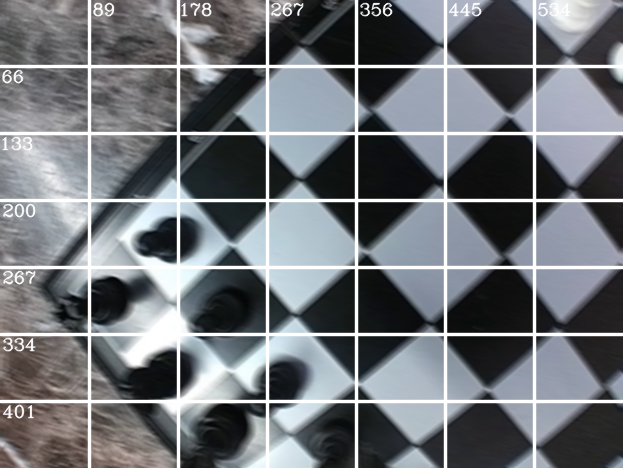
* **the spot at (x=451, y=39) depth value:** 0.143 m
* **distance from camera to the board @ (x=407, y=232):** 0.149 m
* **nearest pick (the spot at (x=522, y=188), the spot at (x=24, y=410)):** the spot at (x=522, y=188)
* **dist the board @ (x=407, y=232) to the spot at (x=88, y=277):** 0.119 m
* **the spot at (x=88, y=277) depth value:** 0.169 m
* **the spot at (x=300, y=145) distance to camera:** 0.153 m
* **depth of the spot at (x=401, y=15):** 0.145 m
